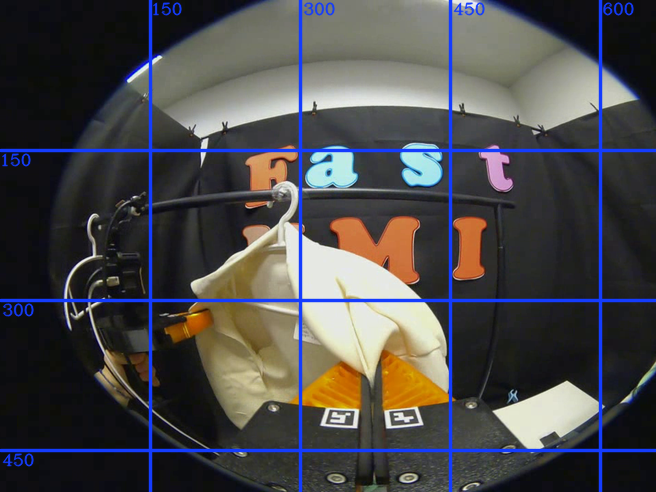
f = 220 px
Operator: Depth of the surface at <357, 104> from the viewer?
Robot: The depth is 932 millimetres.
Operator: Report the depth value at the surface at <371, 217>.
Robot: Depth: 875 millimetres.
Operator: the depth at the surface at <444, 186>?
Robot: Its depth is about 814 millimetres.
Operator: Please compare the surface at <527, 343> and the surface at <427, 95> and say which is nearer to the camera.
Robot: Pretty sure it's the surface at <527, 343>.
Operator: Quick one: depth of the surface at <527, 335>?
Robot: It's about 692 millimetres away.
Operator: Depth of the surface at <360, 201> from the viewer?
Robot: About 888 millimetres.
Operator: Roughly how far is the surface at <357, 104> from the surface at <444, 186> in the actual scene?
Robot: Around 696 millimetres.
